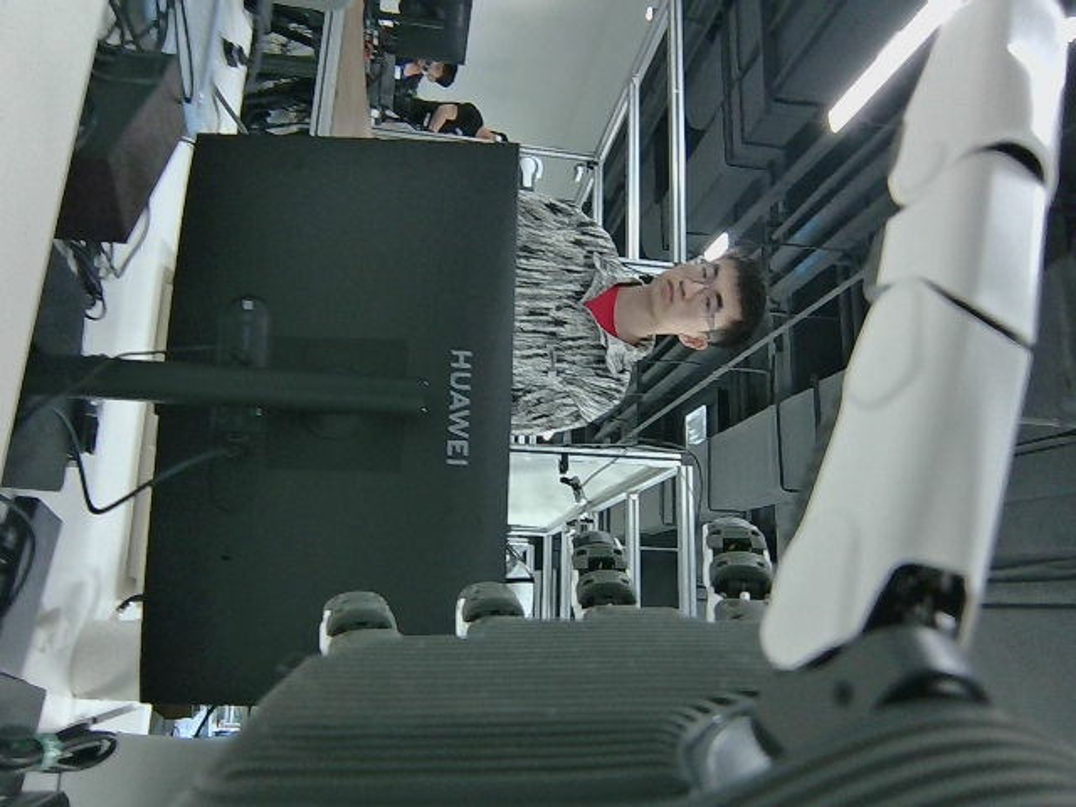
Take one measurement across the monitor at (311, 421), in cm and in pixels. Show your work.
Physical size ≈ 30.9 cm
Opposite edges: (159, 416), (507, 429)
Size in pixels = √((507 - 159)² + (429 - 416)²) = 348 px
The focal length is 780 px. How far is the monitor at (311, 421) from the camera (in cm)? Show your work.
Distance from the camera = focal length × physical size / size in pixels = 780 × 30.9 / 348 = 69.3 cm
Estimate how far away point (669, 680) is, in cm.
11.9
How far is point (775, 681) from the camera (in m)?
0.103
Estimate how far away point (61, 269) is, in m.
0.635
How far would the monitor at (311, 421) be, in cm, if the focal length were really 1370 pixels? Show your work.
Distance from the camera = focal length × physical size / size in pixels = 1370 × 30.9 / 348 = 121.6 cm
